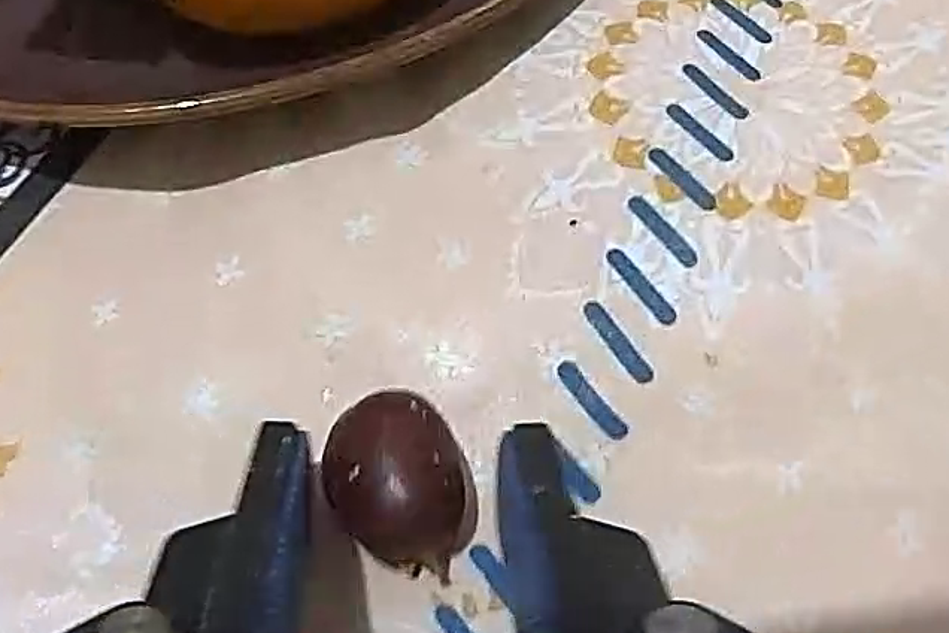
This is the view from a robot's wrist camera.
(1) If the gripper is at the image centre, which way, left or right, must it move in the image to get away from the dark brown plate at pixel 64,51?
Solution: right
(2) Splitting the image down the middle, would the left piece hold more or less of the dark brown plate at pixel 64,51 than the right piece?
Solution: more
